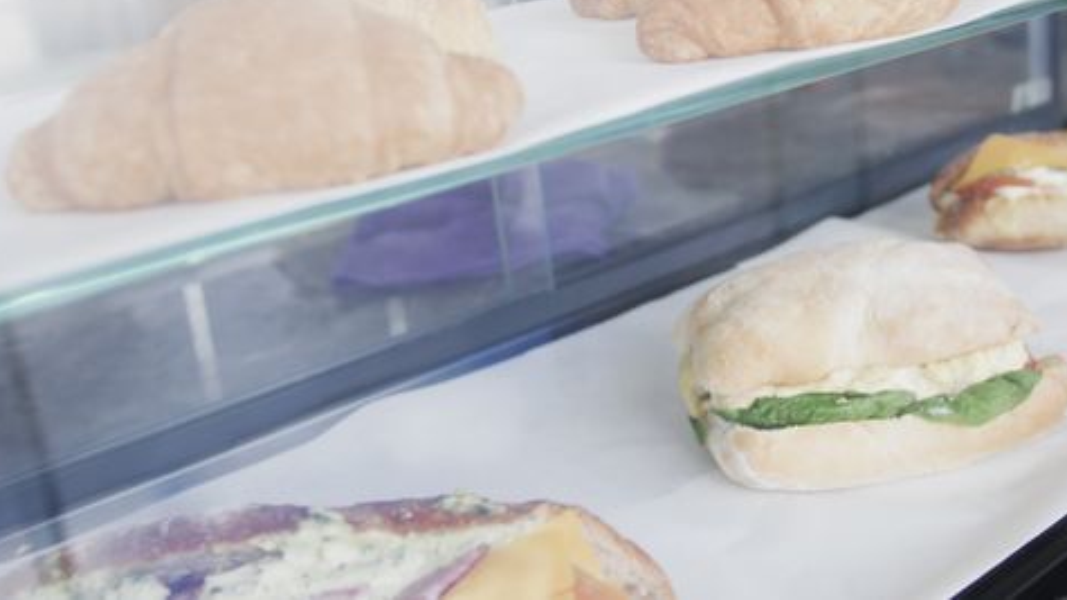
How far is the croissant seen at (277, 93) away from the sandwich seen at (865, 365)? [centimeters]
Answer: 27.3 centimeters or so.
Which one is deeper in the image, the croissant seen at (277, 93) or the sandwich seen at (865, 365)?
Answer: Looks like the sandwich.
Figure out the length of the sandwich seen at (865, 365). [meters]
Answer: It comes to about 0.140 meters.
